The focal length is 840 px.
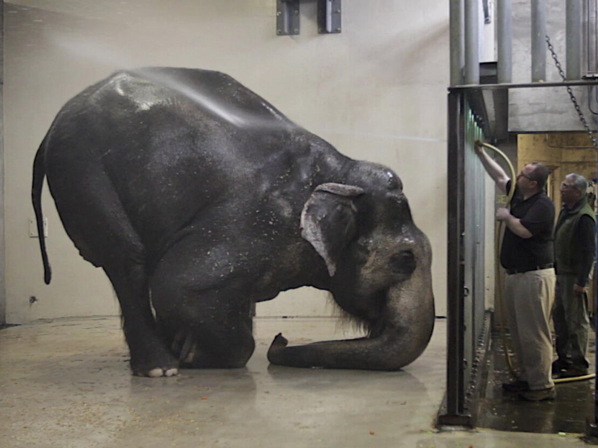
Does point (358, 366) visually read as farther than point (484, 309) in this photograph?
No

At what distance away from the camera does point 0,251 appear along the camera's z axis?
20.7 ft

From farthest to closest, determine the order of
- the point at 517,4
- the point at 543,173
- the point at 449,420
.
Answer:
the point at 517,4, the point at 543,173, the point at 449,420

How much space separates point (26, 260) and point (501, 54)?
404 cm

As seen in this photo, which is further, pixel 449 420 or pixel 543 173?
pixel 543 173

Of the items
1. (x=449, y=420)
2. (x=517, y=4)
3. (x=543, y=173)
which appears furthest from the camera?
(x=517, y=4)

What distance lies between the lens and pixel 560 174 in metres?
8.40

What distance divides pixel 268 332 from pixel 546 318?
87.1 inches

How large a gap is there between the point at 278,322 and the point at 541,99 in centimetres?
276

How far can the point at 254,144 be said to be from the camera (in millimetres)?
4951

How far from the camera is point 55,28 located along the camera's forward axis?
5831mm

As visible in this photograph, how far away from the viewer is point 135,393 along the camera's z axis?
4287mm

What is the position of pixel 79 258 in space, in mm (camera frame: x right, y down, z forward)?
(-1506, 236, 5760)

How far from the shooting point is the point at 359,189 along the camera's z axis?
4.86 metres

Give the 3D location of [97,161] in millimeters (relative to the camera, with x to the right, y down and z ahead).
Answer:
(-1178, -365, 4891)

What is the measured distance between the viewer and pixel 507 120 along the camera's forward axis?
6357 mm

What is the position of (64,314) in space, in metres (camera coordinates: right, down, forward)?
(-1.69, 0.65, 6.05)

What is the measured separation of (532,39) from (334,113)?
7.94 ft

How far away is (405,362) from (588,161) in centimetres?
464

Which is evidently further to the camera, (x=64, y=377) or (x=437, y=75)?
(x=437, y=75)

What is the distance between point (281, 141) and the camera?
198 inches

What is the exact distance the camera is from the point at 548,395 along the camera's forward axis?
4.18 metres

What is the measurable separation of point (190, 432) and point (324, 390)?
0.97m
